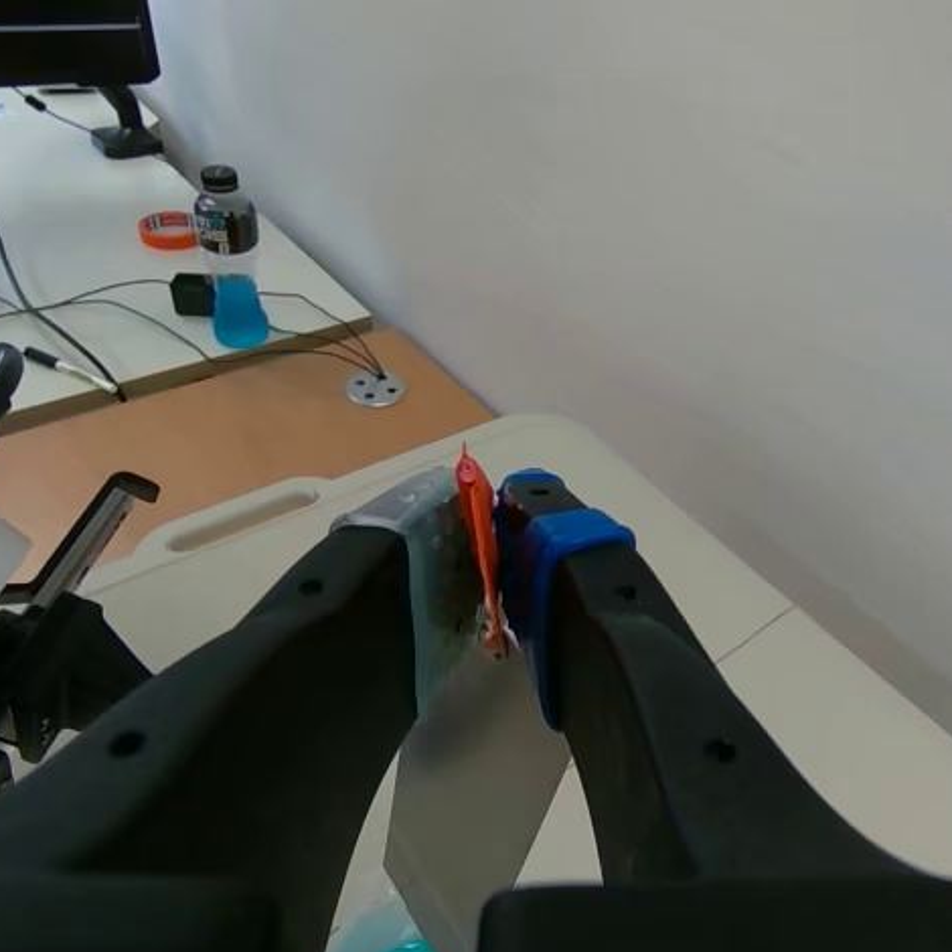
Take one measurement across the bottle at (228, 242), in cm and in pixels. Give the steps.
True size ≈ 22.5 cm
Opposite edges: (220, 164), (240, 347)
Size in the image = √((240 - 220)² + (347 - 164)²) = 184 px
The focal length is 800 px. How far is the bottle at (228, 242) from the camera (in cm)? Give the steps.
Distance = focal length × true size / size in the image = 800 × 22.5 / 184 = 97.8 cm
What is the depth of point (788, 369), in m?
0.639
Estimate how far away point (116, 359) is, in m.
0.952
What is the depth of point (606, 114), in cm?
68.7
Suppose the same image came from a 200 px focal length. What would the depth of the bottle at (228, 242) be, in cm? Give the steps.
Distance = focal length × true size / size in the image = 200 × 22.5 / 184 = 24.5 cm
